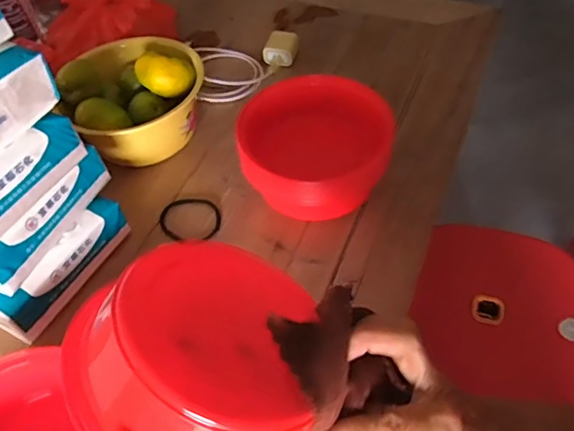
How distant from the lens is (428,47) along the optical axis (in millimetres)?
785

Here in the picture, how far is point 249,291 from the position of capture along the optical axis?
33.8cm

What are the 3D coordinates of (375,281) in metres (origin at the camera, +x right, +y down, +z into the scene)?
(0.092, 0.069, 0.555)

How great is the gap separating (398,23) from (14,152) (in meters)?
0.598

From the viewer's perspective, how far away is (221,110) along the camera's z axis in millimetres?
739

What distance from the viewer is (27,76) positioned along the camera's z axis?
17.46 inches

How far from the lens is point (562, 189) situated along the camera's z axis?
200.6 cm

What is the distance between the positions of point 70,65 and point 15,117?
20.2 cm

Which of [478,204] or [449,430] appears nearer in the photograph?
[449,430]

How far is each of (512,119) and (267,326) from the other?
2071 mm

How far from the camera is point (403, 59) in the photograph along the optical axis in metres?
0.771

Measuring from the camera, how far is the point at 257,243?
0.581m

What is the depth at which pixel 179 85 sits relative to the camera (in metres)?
0.655

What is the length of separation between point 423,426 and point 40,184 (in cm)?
37.8

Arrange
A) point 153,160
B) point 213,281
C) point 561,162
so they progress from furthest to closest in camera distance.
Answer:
1. point 561,162
2. point 153,160
3. point 213,281

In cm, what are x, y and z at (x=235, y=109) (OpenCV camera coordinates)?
(-7.1, -14.8, 74.1)

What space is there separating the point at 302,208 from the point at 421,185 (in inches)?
7.21

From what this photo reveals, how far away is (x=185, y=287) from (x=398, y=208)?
37.5 cm

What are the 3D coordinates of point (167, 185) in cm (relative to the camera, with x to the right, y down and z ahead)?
(-14.8, -3.7, 66.2)

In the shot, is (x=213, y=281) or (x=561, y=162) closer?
(x=213, y=281)

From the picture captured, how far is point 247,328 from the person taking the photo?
0.316 metres

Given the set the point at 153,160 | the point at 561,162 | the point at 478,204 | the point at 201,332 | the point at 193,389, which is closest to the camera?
the point at 193,389

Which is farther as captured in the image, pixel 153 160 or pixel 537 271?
pixel 537 271
